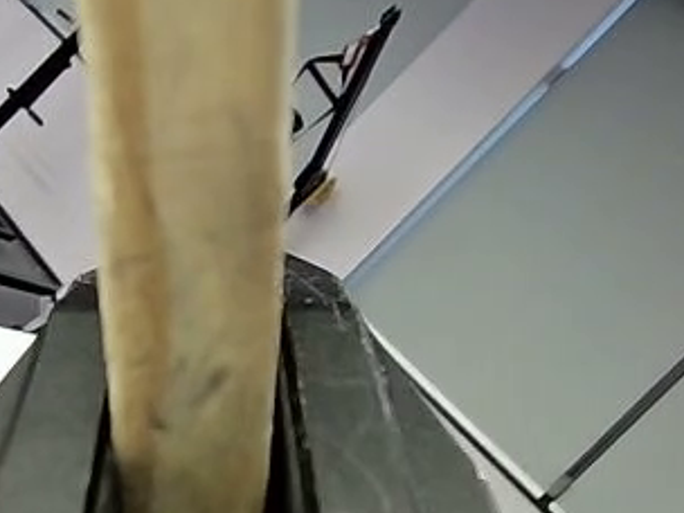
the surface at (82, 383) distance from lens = 6.4 cm
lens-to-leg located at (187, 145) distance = 5.2 cm
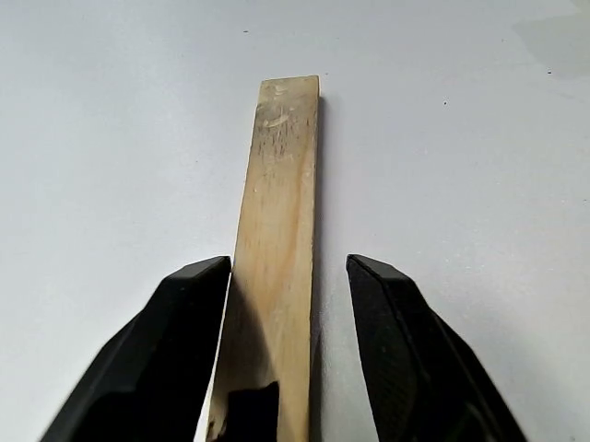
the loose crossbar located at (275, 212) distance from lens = 10.3 cm
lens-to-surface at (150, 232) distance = 11.9 cm
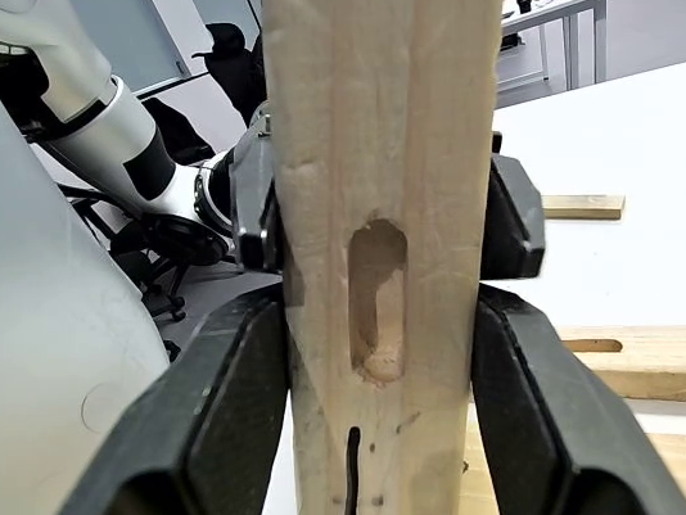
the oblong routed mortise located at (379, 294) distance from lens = 8.0 cm
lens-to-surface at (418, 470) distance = 8.6 cm
